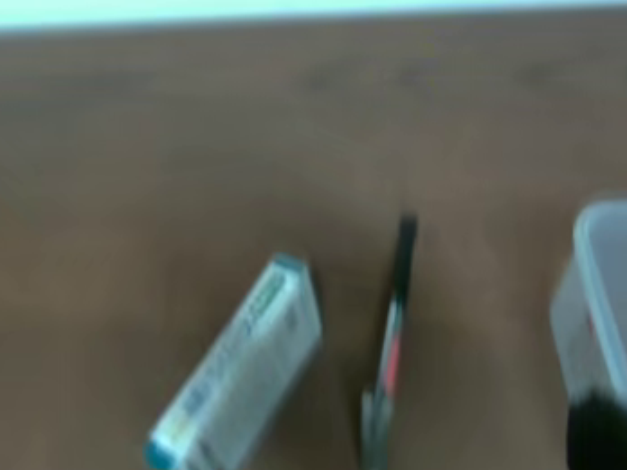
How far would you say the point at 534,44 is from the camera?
1.795 feet

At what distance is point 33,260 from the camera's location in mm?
443

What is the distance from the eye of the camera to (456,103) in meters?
0.511

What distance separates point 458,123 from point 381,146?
0.231 feet

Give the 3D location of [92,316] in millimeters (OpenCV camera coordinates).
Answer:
(-160, 59, 415)

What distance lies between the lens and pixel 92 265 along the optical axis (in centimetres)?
43.8

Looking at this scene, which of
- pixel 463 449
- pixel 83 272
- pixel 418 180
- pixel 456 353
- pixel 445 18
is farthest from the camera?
pixel 445 18

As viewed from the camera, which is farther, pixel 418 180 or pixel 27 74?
pixel 27 74

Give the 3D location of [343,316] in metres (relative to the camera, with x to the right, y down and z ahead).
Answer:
(0.020, 0.056, 0.408)

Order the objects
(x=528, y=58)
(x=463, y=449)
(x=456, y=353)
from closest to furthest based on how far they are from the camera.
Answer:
(x=463, y=449) → (x=456, y=353) → (x=528, y=58)

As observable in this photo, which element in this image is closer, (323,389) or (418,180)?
(323,389)

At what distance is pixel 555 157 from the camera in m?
0.474

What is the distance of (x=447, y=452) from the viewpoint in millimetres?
357

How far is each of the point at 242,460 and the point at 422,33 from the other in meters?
0.418

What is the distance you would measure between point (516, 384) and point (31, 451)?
1.018ft

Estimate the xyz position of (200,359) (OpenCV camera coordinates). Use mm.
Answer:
(-77, 84, 394)

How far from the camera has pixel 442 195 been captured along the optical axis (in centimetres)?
45.9

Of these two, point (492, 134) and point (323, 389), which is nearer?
point (323, 389)

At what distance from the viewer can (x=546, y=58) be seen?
0.535 meters

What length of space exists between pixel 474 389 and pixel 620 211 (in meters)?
0.138

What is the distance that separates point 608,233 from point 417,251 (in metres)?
0.131

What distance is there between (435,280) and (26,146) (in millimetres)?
372

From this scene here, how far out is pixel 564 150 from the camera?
478 millimetres
